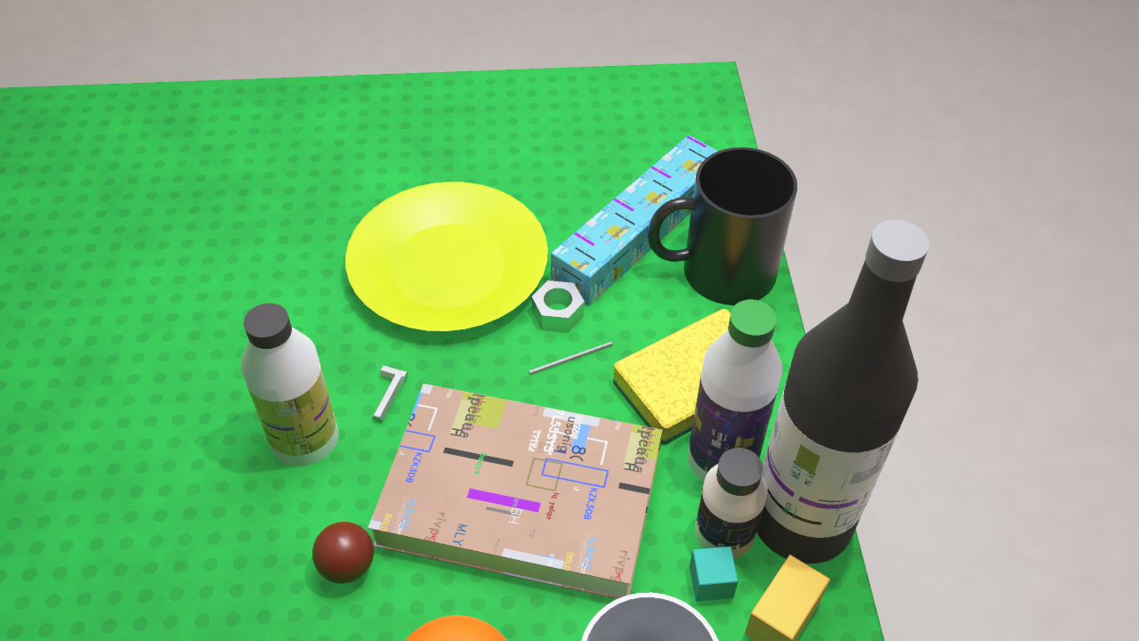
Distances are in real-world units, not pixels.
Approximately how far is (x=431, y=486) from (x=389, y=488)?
30 mm

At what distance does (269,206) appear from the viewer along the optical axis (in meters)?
1.018

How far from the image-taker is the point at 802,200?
209.2cm

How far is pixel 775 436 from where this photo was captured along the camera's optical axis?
0.729 m

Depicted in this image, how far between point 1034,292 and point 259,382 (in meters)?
1.582

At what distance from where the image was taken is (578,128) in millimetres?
1089

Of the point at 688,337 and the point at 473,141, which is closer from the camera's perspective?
the point at 688,337

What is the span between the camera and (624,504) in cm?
79.2

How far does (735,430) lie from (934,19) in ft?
6.467

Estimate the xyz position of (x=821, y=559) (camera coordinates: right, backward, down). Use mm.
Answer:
(182, -792, 172)

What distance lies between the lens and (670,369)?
0.871 metres

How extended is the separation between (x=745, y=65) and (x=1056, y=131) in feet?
2.110

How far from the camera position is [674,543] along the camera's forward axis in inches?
31.66

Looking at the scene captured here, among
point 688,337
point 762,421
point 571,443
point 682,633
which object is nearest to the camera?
point 682,633

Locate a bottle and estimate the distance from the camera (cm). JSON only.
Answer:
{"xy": [731, 502], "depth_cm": 74.4}

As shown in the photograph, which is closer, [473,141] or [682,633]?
[682,633]

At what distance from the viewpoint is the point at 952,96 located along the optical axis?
2288mm

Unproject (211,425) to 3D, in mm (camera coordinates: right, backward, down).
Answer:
(-282, -865, 83)
